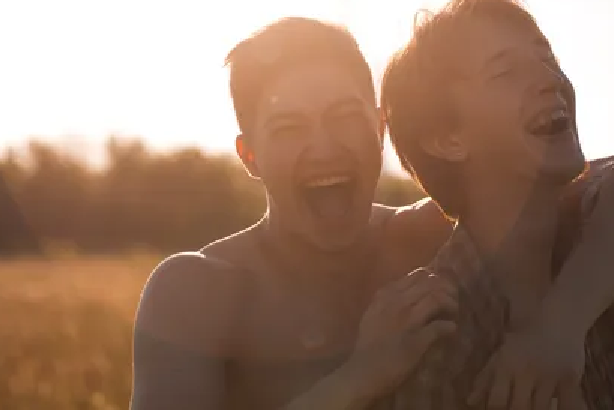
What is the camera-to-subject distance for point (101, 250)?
4365 cm

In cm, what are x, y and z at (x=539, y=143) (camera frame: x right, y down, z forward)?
(58, -15, 269)

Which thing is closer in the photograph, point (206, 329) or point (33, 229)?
point (206, 329)

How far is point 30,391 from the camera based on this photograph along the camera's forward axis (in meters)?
8.01

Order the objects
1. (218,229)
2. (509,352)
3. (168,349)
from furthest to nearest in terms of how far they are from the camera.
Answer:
1. (218,229)
2. (168,349)
3. (509,352)

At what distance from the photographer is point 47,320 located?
13409 mm

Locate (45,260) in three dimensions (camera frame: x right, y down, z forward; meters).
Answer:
(-8.29, 1.76, 33.90)

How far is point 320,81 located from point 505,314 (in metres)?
0.86

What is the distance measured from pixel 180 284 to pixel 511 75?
41.5 inches

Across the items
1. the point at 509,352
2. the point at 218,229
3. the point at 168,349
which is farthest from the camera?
the point at 218,229

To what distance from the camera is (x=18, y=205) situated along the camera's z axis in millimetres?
44748

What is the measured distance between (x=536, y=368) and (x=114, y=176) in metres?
46.1

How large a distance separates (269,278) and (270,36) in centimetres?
73

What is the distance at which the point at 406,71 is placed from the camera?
9.72ft

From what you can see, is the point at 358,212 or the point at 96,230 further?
the point at 96,230

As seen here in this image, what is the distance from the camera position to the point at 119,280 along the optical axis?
68.8ft

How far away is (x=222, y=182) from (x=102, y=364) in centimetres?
3588

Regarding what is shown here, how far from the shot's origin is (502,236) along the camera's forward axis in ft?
9.21

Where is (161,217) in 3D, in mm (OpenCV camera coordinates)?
(-6068, 500, 44564)

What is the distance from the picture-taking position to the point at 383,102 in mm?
3090

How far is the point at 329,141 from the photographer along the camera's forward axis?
10.0ft

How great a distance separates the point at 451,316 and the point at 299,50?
1017 millimetres

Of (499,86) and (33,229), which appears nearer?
(499,86)
